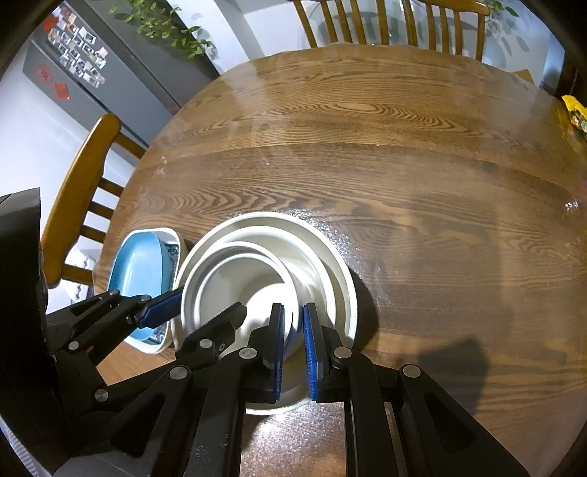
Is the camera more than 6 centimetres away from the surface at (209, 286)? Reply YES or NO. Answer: YES
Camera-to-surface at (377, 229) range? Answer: 18.9 centimetres
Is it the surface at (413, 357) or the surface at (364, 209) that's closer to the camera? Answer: The surface at (413, 357)
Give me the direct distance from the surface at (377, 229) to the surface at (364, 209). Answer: 2.3 centimetres
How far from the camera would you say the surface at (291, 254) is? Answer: 14.7 centimetres
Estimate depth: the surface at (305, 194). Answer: 22.3 centimetres
